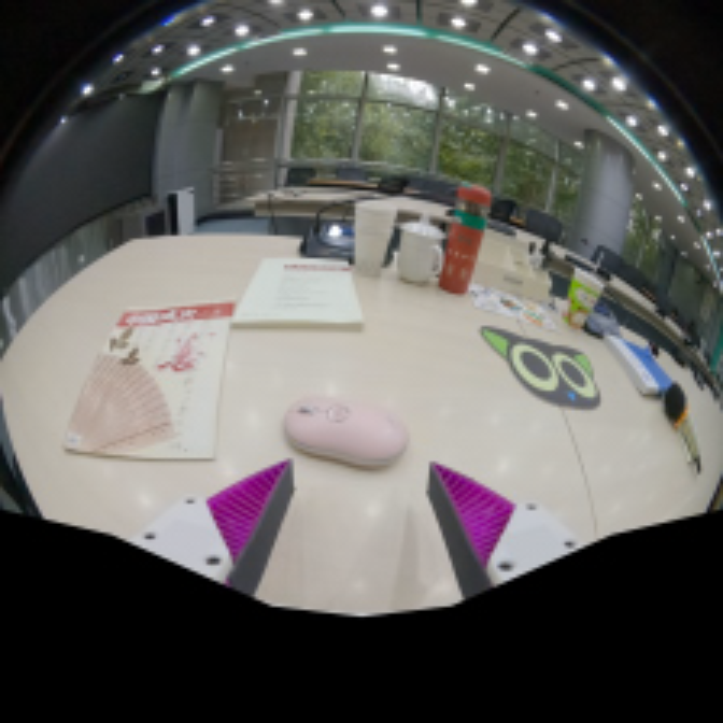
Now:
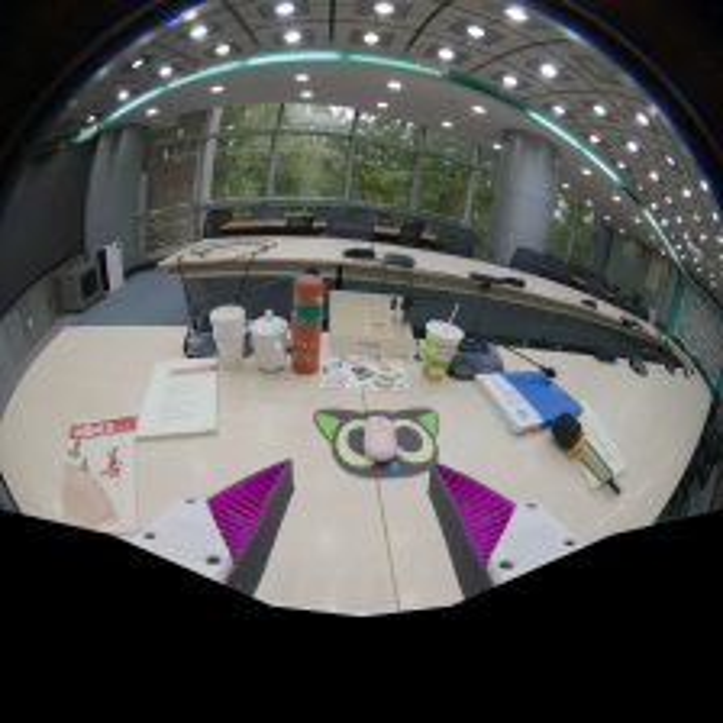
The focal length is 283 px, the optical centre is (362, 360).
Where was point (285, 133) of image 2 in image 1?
[370, 102]
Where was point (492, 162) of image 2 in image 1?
[572, 160]
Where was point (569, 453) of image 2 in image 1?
[676, 424]
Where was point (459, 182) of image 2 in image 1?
[539, 176]
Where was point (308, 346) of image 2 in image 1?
[466, 260]
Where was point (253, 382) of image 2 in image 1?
[397, 288]
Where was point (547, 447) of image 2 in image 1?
[661, 414]
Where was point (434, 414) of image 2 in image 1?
[585, 357]
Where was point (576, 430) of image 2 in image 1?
[682, 402]
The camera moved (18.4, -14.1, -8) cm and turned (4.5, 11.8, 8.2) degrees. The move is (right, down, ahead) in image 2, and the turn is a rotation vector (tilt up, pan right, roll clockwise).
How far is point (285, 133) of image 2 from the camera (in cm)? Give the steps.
Match in image 1: (370, 102)
Lens distortion: too large to triangulate
Depth by eye ≈ 352.7 cm
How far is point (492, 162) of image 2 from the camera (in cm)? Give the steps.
Match in image 1: (572, 160)
Lens distortion: too large to triangulate
Depth by eye ≈ 415.6 cm
